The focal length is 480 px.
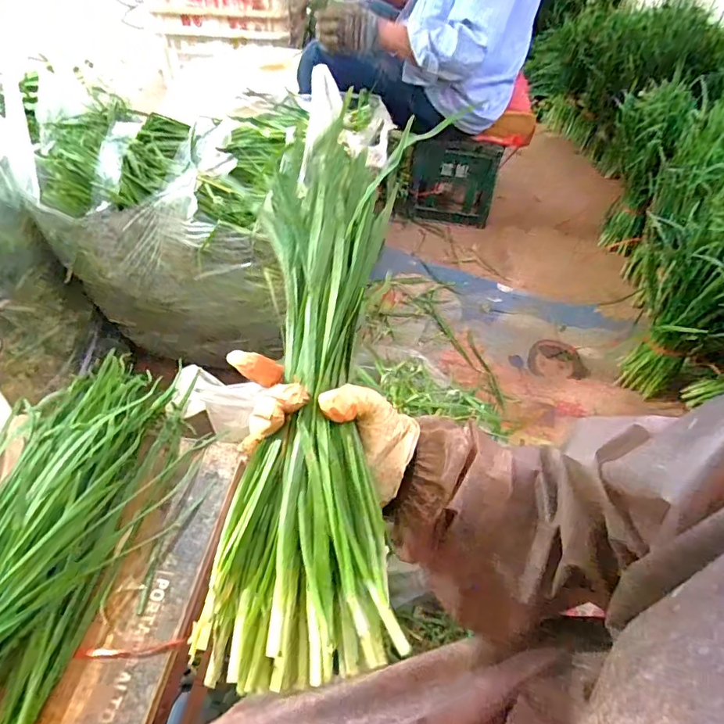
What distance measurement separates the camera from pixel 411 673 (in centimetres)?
39.7

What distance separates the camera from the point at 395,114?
1.435 metres

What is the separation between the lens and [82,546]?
503 mm

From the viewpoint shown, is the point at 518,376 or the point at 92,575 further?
the point at 518,376

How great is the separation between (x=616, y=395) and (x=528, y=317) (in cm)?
31.5

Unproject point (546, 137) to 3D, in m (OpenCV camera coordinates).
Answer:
(0.849, -1.029, 2.226)

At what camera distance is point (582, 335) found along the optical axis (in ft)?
4.363

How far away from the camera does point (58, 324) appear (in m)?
0.982

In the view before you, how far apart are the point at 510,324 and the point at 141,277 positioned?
948mm

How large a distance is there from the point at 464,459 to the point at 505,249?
4.768ft

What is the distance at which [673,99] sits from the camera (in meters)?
1.307

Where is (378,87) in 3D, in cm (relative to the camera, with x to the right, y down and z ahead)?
(4.4, -76.1, 134.2)

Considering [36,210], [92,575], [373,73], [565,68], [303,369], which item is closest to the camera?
[303,369]

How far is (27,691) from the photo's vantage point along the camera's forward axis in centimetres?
43.2

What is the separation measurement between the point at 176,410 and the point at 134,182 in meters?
0.438

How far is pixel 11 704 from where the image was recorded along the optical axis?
424 mm

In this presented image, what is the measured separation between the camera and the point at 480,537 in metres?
0.336

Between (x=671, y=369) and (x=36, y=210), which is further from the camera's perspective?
(x=671, y=369)

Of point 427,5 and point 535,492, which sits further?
point 427,5

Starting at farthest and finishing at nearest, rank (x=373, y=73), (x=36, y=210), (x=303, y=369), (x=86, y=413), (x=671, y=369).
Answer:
(x=373, y=73) > (x=671, y=369) > (x=36, y=210) > (x=86, y=413) > (x=303, y=369)

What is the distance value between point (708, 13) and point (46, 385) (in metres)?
2.437

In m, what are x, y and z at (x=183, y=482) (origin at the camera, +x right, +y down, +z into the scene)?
(-0.220, 0.148, 0.597)

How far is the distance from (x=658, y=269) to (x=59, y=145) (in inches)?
56.25
